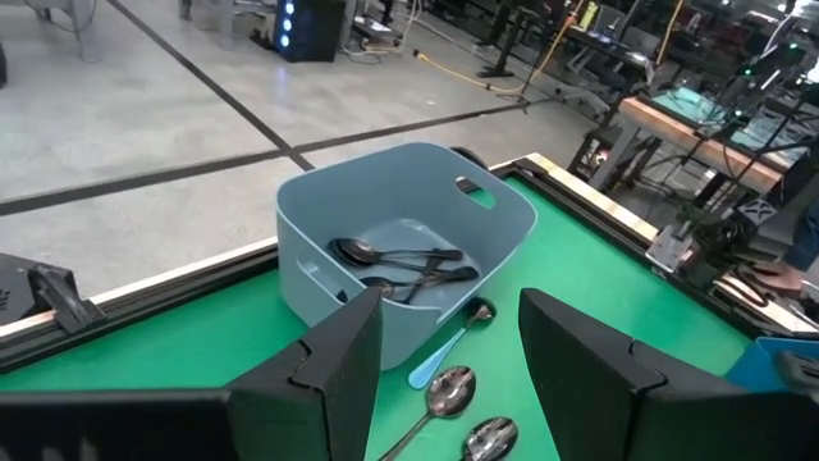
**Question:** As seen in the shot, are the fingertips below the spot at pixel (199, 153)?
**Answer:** Yes.

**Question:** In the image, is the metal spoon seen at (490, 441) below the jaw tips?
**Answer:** Yes.

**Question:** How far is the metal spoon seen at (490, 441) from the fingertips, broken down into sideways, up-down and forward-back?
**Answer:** 5.6 cm to the right, 23.4 cm down and 17.7 cm forward from the fingertips.

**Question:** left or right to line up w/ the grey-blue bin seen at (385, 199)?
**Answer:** Left.

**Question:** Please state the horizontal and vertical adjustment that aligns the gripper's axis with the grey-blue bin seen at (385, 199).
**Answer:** To center the grey-blue bin seen at (385, 199) on the tool axis, the gripper moves 4.7 cm to the left and 8.3 cm down.

